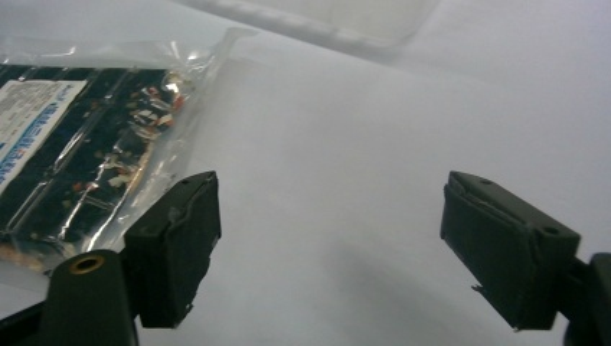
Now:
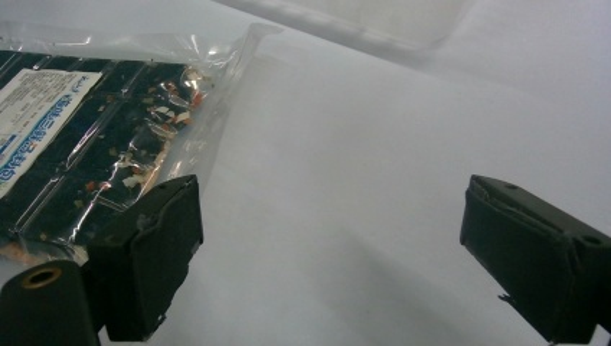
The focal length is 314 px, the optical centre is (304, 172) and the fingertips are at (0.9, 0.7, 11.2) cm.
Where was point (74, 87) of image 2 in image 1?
[59, 95]
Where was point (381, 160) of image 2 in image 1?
[356, 153]
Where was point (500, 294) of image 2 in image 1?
[473, 285]
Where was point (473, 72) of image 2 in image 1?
[439, 66]
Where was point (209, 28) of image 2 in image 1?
[188, 34]
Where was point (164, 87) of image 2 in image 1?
[147, 91]
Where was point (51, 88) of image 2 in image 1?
[37, 98]
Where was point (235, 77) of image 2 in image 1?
[212, 78]
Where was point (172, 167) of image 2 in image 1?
[156, 166]
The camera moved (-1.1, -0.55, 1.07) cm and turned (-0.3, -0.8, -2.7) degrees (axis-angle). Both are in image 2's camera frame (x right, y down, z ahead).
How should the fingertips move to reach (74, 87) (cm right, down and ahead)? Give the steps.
In image 1: (59, 95)
Lens distortion: small
Without the rotation = (59, 95) rotated by (0.3, 0.8, 2.7) degrees = (70, 83)
Parallax in x = 70 - 74 = -4 px, too small to triangulate
Depth by eye ≈ 19.5 cm
Right of the camera ≈ -14.5 cm
Down from the camera ≈ -5.4 cm
From the fingertips = (right, down, depth) - fingertips = (-14.5, -5.4, 19.5) - (0.9, 0.7, 11.2) = (-15.4, -6.1, 8.3) cm
Would closing now pinch that exact spot? no
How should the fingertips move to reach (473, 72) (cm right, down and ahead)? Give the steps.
In image 1: (439, 66)
Lens distortion: small
Without the rotation = (439, 66) rotated by (0.3, 0.8, 2.7) degrees = (449, 70)
Parallax in x = 449 - 473 = -24 px
Pixels from centre = 449 - 304 = 145 px
Depth = (focal length × move right - pixels from centre × move ahead) / parallax = (314 × (-1.1) - 145 × 1.07) / (-24) = (-345.4 - 155.15) / (-24) = -500.55 / (-24) = 20.9 cm
Right of the camera = (x - centre x) × depth / focal length = (473 - 304) × 20.9 / 314 = 11.2 cm
Down from the camera = (y - centre y) × depth / focal length = (72 - 172) × 20.9 / 314 = -6.7 cm
From the fingertips = (right, down, depth) - fingertips = (11.2, -6.7, 20.9) - (0.9, 0.7, 11.2) = (10.3, -7.4, 9.7) cm
Would closing now pinch that exact spot? no
